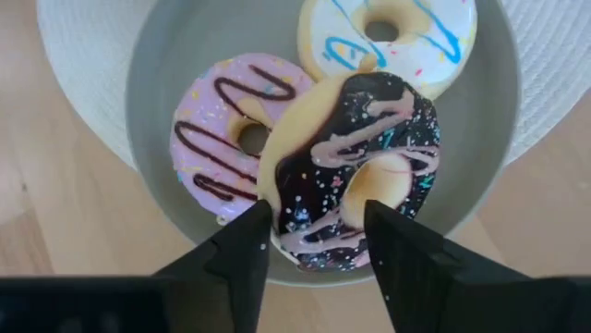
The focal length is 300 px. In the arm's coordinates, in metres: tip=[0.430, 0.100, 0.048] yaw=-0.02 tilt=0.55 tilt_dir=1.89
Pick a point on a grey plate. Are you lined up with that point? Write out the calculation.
Grey plate: at (201, 31)
Spot straight below the gripper: (323, 217)
Gap right in the picture ≈ -0.076 m
Gap up in the picture ≈ 0.107 m
Picture right, in the arm's axes = (cos(yaw), sin(yaw)) = (cos(-0.02), sin(-0.02)) = (1.000, -0.020)
Picture up, in the arm's axes = (-sin(yaw), cos(yaw)) = (0.020, 1.000)
Move = gap right · picture right + gap up · picture up = -0.076 · (1.000, -0.020) + 0.107 · (0.020, 1.000) = (-0.074, 0.109) m
Target = tip + move = (0.430, 0.100) + (-0.074, 0.109) = (0.356, 0.209) m
Distance to move = √((-0.074)² + 0.109²) = 0.132 m
Lined up (within 0.02 m)? 0.132 ≥ 0.02, so no
